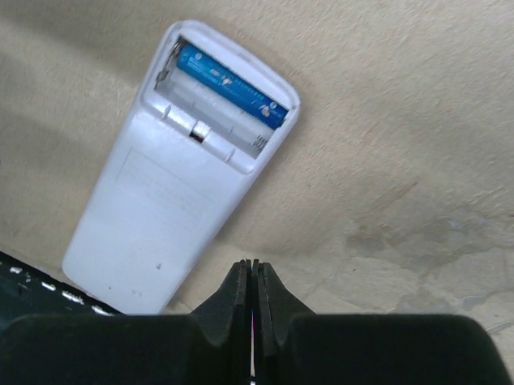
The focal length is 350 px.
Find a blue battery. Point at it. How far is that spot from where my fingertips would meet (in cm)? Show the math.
Where the fingertips would meet: pixel (253, 261), depth ≈ 14.8 cm
Blue battery: pixel (197, 64), depth ≈ 12.1 cm
Forward = object depth − fingertip depth = 12.1 − 14.8 = -2.7 cm
Right of the fingertips ≈ -1.9 cm
Down from the fingertips ≈ -7.3 cm
Distance = √(forward² + right² + down²) = √((-2.7)² + (-1.9)² + (-7.3)²) = 8.0 cm
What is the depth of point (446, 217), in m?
0.142
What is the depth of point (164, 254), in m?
0.151
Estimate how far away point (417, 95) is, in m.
0.126
